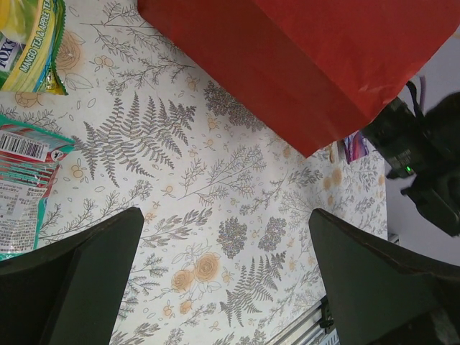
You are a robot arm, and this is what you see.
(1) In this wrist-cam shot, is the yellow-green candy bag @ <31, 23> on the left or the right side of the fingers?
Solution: Left.
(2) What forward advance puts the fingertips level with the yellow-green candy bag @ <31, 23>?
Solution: 16.8cm.
